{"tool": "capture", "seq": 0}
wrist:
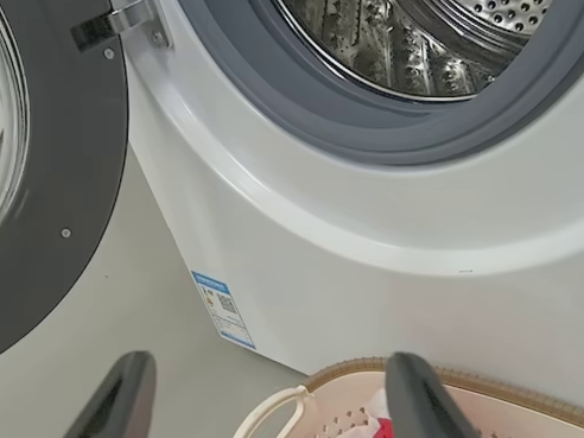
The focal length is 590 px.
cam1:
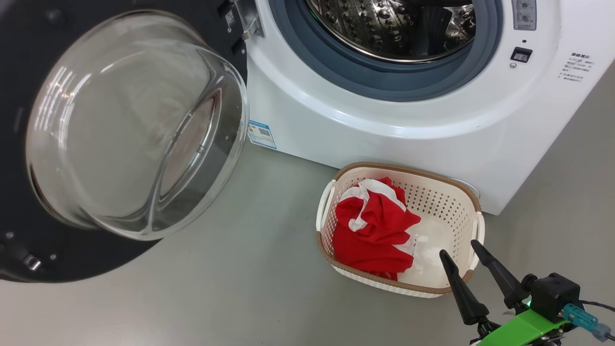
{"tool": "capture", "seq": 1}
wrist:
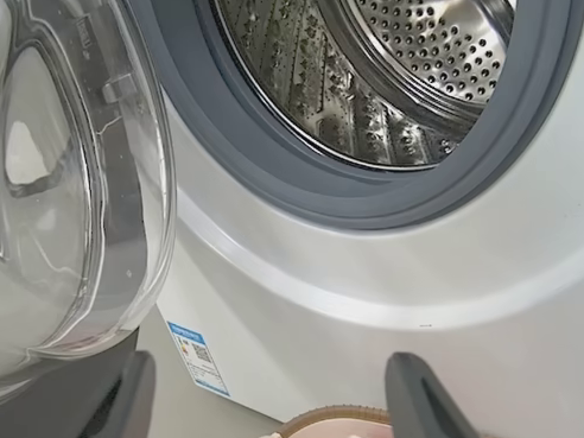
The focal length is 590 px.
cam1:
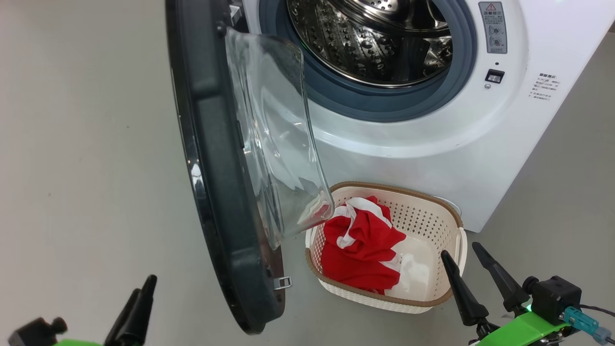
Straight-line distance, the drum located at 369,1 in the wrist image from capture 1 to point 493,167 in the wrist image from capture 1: 13.1 inches.
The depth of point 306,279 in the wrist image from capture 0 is 22.0 inches.
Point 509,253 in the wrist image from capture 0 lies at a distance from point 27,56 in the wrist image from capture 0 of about 15.0 inches.
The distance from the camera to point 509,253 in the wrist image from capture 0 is 15.3 inches.
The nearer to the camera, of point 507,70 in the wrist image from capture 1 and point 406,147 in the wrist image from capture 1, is point 507,70 in the wrist image from capture 1.
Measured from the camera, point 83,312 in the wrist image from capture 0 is 35.5 inches away.
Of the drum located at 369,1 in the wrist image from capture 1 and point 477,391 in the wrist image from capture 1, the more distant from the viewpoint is the drum located at 369,1 in the wrist image from capture 1.
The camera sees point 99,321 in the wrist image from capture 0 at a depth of 34.4 inches.
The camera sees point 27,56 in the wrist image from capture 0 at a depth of 17.6 inches.
